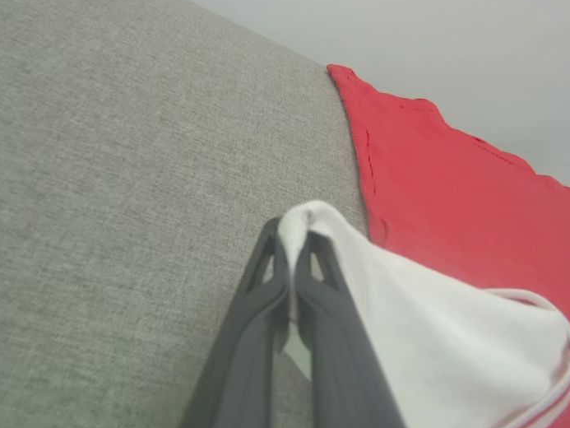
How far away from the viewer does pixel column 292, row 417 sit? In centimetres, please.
Its depth is about 13.6 cm.
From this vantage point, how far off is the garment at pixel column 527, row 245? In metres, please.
Estimated at 0.270 m.
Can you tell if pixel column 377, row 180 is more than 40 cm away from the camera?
No.
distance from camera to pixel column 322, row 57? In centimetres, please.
51.9 cm, roughly.
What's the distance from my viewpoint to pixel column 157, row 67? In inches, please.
Close to 9.0 in.
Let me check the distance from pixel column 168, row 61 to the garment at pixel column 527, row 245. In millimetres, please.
About 267 mm, straight-line.
